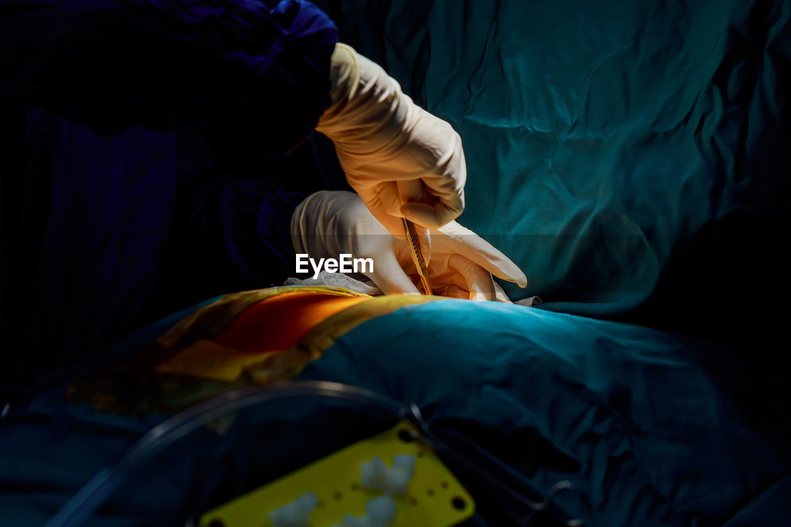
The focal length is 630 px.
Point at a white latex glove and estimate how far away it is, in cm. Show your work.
Location: (392, 254)
Endpoints: (293, 217), (525, 286)
Size in pixels = sqrt((525 - 293)**2 + (286 - 217)**2) = 242 px
Actual size ~ 20.0 cm
Distance = focal length * actual size / size in pixels = 630 * 20.0 / 242 = 52.1 cm
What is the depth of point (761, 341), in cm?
36.5
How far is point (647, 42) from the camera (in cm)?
41.3
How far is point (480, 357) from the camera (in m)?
0.29
